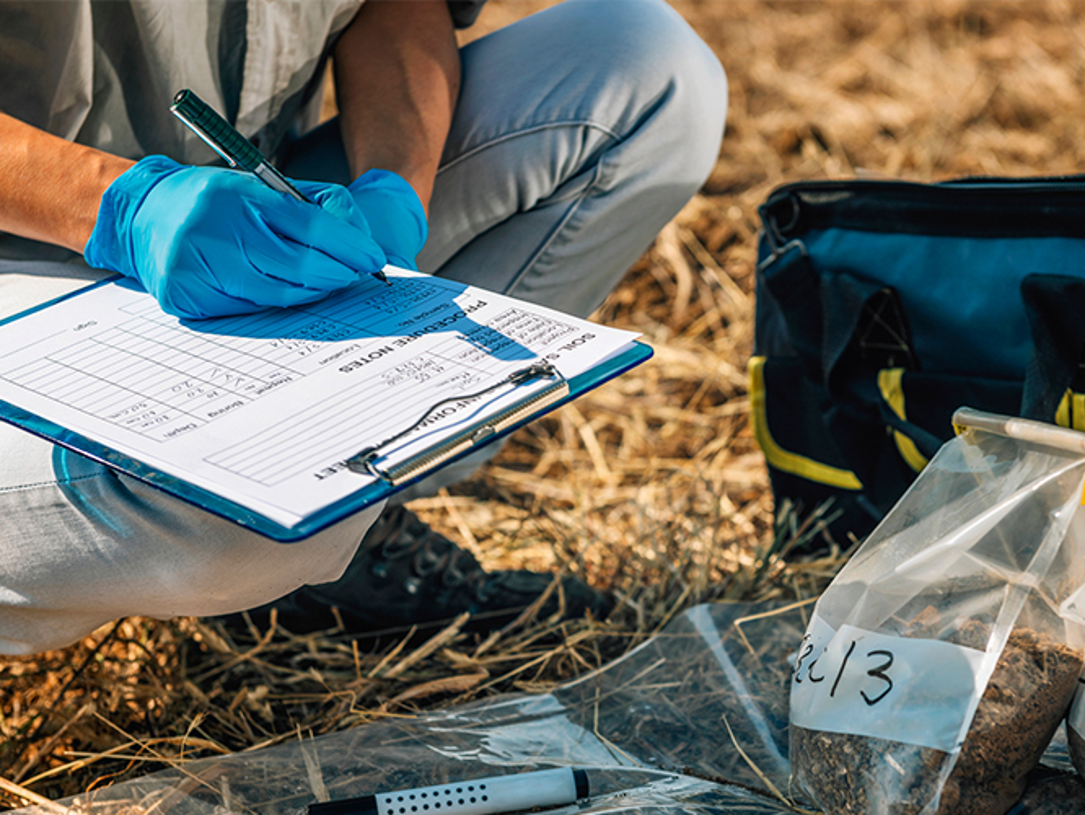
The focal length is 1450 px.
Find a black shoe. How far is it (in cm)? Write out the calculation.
Pixel: (424, 587)
Edges: (225, 620), (603, 594)
Span in the image = √((603 − 225)² + (620 − 594)²) = 379 px
Actual span ≈ 26.6 cm
Depth = focal length × actual span ÷ span in the image = 1450 × 26.6 ÷ 379 = 101.8 cm
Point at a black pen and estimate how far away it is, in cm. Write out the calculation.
Pixel: (233, 145)
Edges: (175, 96), (386, 277)
Span in the image = √((386 − 175)² + (277 − 96)²) = 278 px
Actual span ≈ 14.3 cm
Depth = focal length × actual span ÷ span in the image = 1450 × 14.3 ÷ 278 = 74.6 cm
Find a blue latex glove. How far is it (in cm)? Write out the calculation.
Pixel: (227, 238)
Edges: (96, 225), (383, 255)
Span in the image = √((383 − 96)² + (255 − 225)²) = 289 px
Actual span ≈ 14.8 cm
Depth = focal length × actual span ÷ span in the image = 1450 × 14.8 ÷ 289 = 74.3 cm
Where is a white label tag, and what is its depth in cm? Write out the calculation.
Pixel: (885, 687)
Edges: (794, 674), (976, 700)
Span in the image = √((976 − 794)² + (700 − 674)²) = 184 px
Actual span ≈ 9.0 cm
Depth = focal length × actual span ÷ span in the image = 1450 × 9.0 ÷ 184 = 70.9 cm
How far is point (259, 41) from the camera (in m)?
0.902
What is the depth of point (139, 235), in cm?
75.1
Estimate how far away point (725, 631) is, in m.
0.932
